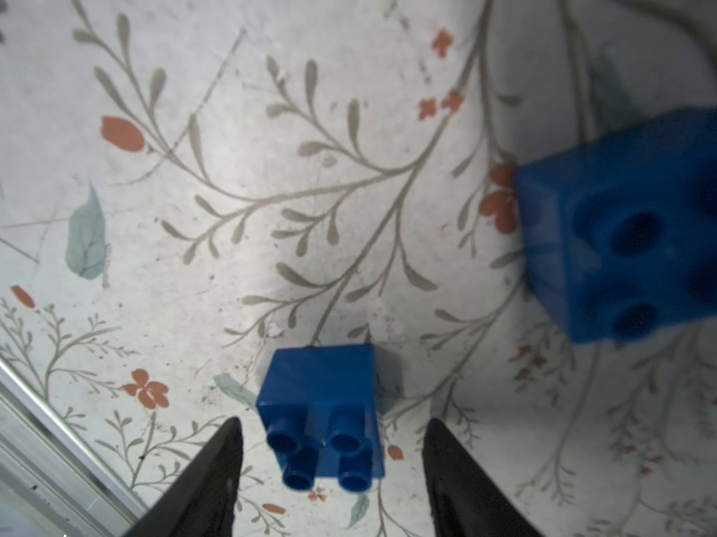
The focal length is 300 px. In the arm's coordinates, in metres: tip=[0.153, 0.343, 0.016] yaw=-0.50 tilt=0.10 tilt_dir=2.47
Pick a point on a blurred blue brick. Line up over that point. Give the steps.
Blurred blue brick: at (654, 242)
Spot straight below the gripper: (337, 434)
Error right in the picture ≈ 0.051 m
Error up in the picture ≈ 0.069 m
Picture right, in the arm's axes = (cos(yaw), sin(yaw)) = (cos(-0.50), sin(-0.50)) = (0.878, -0.479)
Picture up, in the arm's axes = (-sin(yaw), cos(yaw)) = (0.479, 0.878)
Move = error right × picture right + error up × picture up = 0.051 × (0.878, -0.479) + 0.069 × (0.479, 0.878) = (0.078, 0.036) m
Goal = tip + move = (0.153, 0.343) + (0.078, 0.036) = (0.231, 0.379) m
Length of the move = √(0.078² + 0.036²) = 0.086 m
Lined up already (within 0.02 m)? 0.086 ≥ 0.02, so no
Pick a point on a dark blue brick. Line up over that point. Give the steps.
Dark blue brick: at (320, 399)
Spot straight below the gripper: (337, 434)
Error right in the picture ≈ -0.004 m
Error up in the picture ≈ 0.025 m
Picture right, in the arm's axes = (cos(yaw), sin(yaw)) = (cos(-0.50), sin(-0.50)) = (0.878, -0.479)
Picture up, in the arm's axes = (-sin(yaw), cos(yaw)) = (0.479, 0.878)
Move = error right × picture right + error up × picture up = -0.004 × (0.878, -0.479) + 0.025 × (0.479, 0.878) = (0.008, 0.024) m
Goal = tip + move = (0.153, 0.343) + (0.008, 0.024) = (0.161, 0.367) m
Length of the move = √(0.008² + 0.024²) = 0.025 m
Lined up already (within 0.02 m)? 0.025 ≥ 0.02, so no
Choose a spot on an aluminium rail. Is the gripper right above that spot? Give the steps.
Aluminium rail: at (10, 372)
Spot straight below the gripper: (337, 434)
Error right in the picture ≈ -0.129 m
Error up in the picture ≈ -0.001 m
Picture right, in the arm's axes = (cos(yaw), sin(yaw)) = (cos(-0.50), sin(-0.50)) = (0.878, -0.479)
Picture up, in the arm's axes = (-sin(yaw), cos(yaw)) = (0.479, 0.878)
Move = error right × picture right + error up × picture up = -0.129 × (0.878, -0.479) + (-0.001) × (0.479, 0.878) = (-0.114, 0.061) m
Goal = tip + move = (0.153, 0.343) + (-0.114, 0.061) = (0.039, 0.404) m
Length of the move = √((-0.114)² + 0.061²) = 0.129 m
Lined up (within 0.02 m)? 0.129 ≥ 0.02, so no
